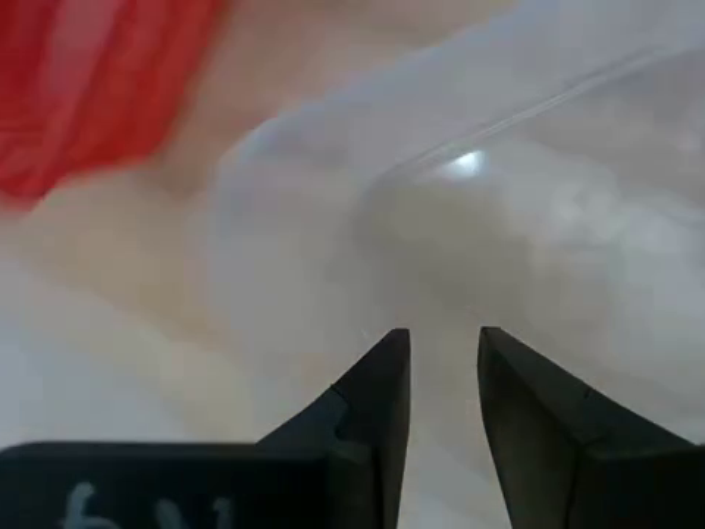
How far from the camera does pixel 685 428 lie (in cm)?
16.0

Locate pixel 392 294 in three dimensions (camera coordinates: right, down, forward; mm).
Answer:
(15, 11, 174)

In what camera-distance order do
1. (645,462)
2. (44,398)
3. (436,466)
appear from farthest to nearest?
(44,398)
(436,466)
(645,462)

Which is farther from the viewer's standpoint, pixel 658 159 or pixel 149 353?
pixel 149 353

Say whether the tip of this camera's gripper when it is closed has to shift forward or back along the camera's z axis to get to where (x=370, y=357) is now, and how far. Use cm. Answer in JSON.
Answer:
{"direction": "back", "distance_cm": 2.1}

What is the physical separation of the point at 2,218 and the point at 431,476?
0.645 ft

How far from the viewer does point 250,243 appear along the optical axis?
7.17 inches

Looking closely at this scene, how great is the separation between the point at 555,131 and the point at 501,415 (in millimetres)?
111

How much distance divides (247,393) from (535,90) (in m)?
0.154

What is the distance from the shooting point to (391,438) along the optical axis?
6.8 cm

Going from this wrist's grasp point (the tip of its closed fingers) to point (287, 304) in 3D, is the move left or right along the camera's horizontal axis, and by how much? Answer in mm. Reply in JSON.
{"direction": "left", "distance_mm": 45}

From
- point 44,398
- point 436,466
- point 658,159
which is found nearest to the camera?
point 658,159

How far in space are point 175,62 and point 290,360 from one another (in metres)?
0.108

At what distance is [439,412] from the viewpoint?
0.577 ft

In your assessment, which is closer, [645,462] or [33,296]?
[645,462]

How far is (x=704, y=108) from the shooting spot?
14.7 centimetres

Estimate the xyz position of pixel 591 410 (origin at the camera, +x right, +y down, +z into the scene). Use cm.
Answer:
(3.4, 2.1, 6.4)

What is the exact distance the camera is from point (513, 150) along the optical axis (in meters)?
0.160

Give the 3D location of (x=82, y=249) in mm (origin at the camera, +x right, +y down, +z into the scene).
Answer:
(-105, -6, 195)

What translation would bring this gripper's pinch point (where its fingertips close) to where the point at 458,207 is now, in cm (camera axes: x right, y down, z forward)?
(1.7, -3.9, 5.8)

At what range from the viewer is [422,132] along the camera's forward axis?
16.5cm

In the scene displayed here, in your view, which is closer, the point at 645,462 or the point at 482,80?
the point at 645,462

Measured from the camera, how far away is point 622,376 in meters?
0.162

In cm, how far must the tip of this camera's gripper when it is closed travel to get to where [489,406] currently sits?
1.9

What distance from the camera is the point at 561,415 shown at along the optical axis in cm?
6.3

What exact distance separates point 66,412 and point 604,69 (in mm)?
243

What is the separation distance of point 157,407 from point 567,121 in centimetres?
18.9
